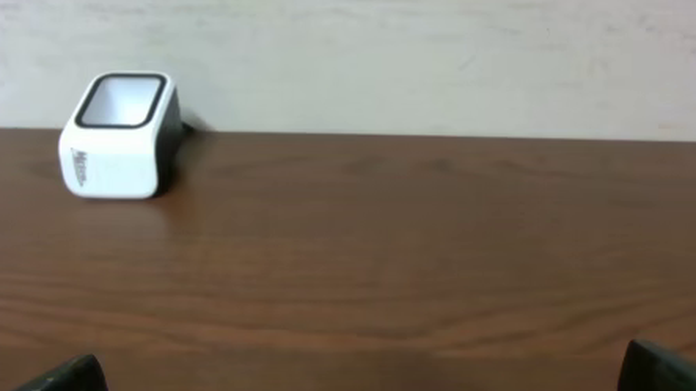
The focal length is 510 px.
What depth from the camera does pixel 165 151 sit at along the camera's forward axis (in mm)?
480

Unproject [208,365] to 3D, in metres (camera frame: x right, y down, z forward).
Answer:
(-0.084, 0.101, 0.302)

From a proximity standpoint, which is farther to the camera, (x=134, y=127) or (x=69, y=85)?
(x=69, y=85)

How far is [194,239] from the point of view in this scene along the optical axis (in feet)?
1.360

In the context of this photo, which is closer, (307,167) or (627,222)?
(627,222)

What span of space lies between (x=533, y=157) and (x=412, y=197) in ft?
0.534

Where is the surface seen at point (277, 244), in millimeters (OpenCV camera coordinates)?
(-57, 39, 411)

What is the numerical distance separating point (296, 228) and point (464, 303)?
0.155m

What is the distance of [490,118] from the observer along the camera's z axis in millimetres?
584

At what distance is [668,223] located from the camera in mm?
437

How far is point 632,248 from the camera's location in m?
0.404

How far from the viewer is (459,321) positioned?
0.334 meters

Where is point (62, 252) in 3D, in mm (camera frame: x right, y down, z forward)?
(-224, 44, 398)

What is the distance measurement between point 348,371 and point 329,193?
0.689 ft

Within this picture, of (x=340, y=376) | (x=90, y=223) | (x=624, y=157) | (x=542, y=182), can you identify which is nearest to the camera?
(x=340, y=376)

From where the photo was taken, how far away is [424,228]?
0.428 m

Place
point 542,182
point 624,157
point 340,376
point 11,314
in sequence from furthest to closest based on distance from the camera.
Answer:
point 624,157 → point 542,182 → point 11,314 → point 340,376

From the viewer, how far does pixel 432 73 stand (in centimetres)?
56.1

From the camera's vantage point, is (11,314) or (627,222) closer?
(11,314)

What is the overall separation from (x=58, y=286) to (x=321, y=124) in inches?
12.85

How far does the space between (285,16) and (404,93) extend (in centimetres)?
15.3

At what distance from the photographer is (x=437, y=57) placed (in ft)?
1.814

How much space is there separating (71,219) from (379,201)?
0.886ft
